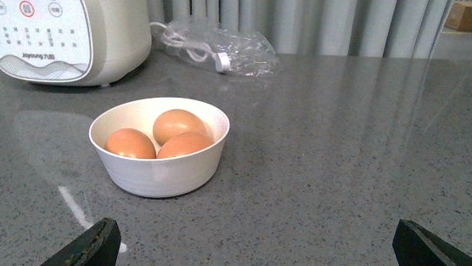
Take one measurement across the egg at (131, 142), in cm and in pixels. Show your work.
Actual span: about 4.0 cm
Endpoints: (108, 138), (153, 147)
Span in pixels = sqrt((153 - 108)^2 + (147 - 138)^2) = 46 px
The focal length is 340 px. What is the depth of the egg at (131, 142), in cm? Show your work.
Depth = focal length * actual span / span in pixels = 340 * 4.0 / 46 = 29.6 cm
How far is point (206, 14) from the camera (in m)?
0.67
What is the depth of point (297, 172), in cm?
31.8
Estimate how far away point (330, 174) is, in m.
0.32
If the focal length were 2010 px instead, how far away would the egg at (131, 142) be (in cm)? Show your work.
Depth = focal length * actual span / span in pixels = 2010 * 4.0 / 46 = 174.8 cm
